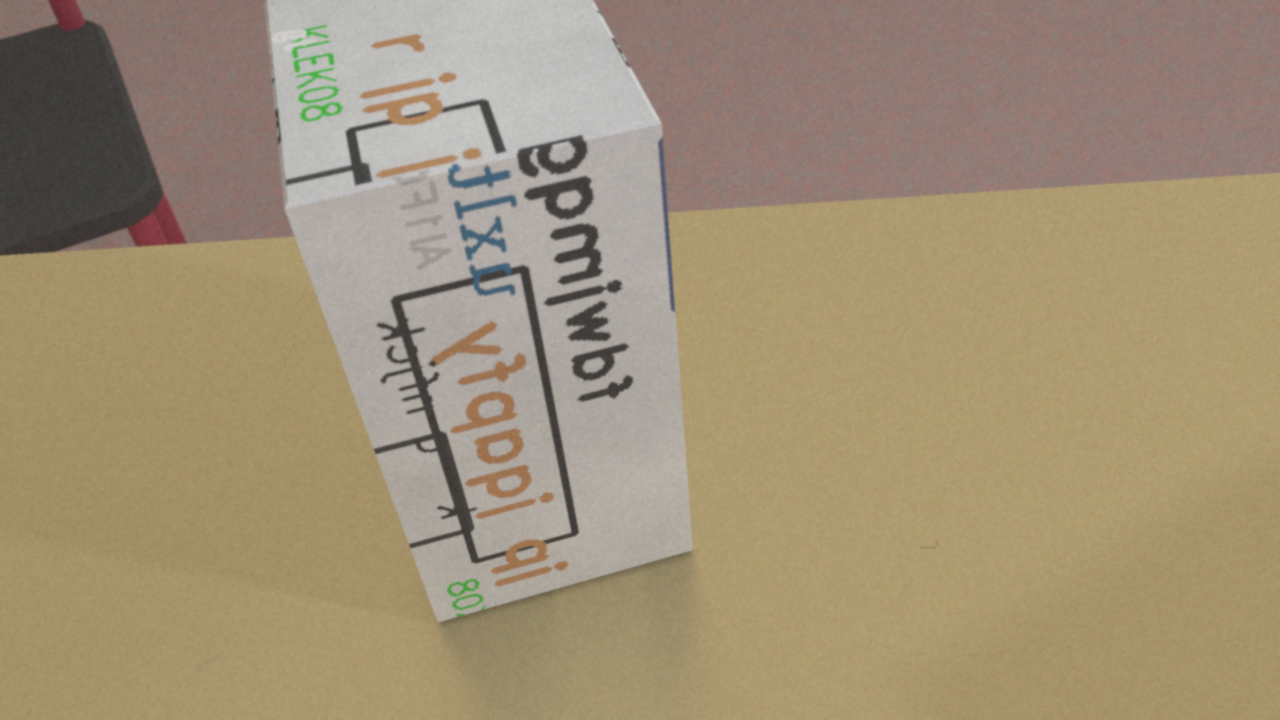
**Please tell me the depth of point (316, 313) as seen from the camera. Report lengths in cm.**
Approx. 35.2 cm.

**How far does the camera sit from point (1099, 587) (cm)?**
Approx. 26.2 cm.

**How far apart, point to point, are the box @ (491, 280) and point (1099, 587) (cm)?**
Approx. 16.0 cm.

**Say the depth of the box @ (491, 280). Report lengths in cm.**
Approx. 20.4 cm.

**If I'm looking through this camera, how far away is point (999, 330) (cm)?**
Approx. 32.4 cm.

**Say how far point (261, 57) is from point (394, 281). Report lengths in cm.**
Approx. 215.0 cm.

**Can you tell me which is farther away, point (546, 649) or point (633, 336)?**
Point (546, 649).

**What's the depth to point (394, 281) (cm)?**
Approx. 19.8 cm.

